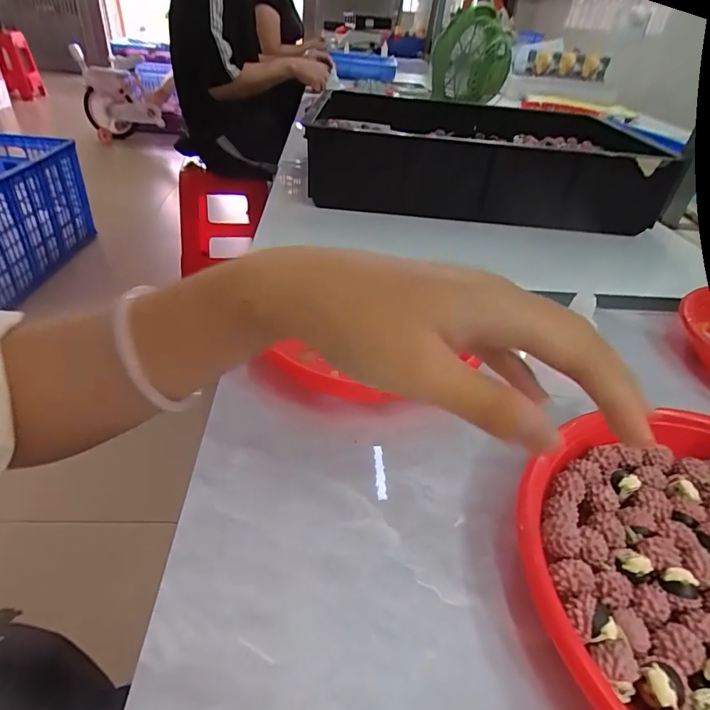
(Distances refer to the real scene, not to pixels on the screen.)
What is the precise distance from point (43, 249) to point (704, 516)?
2.311 m

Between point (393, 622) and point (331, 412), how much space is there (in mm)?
140

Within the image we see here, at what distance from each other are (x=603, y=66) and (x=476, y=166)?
69.43 inches

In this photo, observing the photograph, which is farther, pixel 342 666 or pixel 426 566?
pixel 426 566

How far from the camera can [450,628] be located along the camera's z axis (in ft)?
0.709

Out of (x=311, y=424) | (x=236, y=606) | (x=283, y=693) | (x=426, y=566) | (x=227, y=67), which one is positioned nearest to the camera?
(x=283, y=693)

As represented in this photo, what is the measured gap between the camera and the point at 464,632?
0.215 m

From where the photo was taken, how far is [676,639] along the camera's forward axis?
7.89 inches

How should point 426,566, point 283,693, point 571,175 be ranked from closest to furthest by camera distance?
point 283,693, point 426,566, point 571,175

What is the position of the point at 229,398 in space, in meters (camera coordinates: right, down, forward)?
(-0.087, 0.030, 0.319)

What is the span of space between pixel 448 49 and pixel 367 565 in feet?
4.508

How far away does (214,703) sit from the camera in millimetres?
187

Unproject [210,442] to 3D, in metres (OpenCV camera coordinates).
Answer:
(-0.092, 0.056, 0.293)

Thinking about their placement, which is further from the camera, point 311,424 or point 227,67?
point 227,67

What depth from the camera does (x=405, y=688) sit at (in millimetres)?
196

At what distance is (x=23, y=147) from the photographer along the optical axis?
82.10 inches

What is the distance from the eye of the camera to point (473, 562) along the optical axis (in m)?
0.243

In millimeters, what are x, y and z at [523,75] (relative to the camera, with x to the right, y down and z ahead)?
(687, -1137, 1874)

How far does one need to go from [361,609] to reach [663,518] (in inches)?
6.90

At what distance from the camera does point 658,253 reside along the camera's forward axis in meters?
0.635

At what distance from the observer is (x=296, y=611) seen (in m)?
0.215

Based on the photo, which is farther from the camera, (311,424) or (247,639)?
(311,424)
